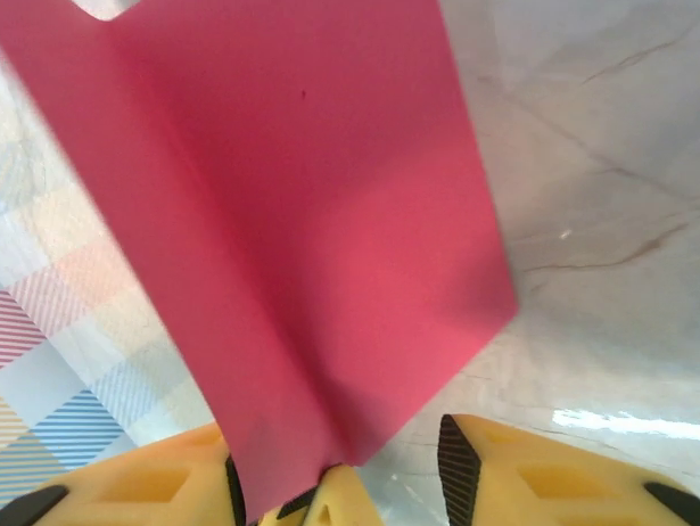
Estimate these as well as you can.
Prompt: Is point column 14, row 445 nearer the camera than point column 658, row 67 is? Answer yes or no.
Response: no

Prompt: Compared with point column 485, row 60, is point column 310, row 496 farther from the camera? Answer yes or no.
Response: yes

Prompt: From point column 463, row 228, how far is point column 532, row 218, in cm?
Response: approximately 1.4 centimeters

Prompt: How far does point column 634, row 306 lie from the point of view of this shot, in cm?
Response: approximately 8.6 centimeters

Prompt: What's the distance from my viewpoint to point column 532, row 218, in cm?
Response: approximately 8.9 centimeters

Prompt: What is the depth value of point column 463, row 228, in cm?
Response: approximately 9.6 centimeters

Prompt: Find the real distance, not the image one, between point column 485, row 60 and point column 658, row 67. I need it in cm.
Response: approximately 2.6 centimeters

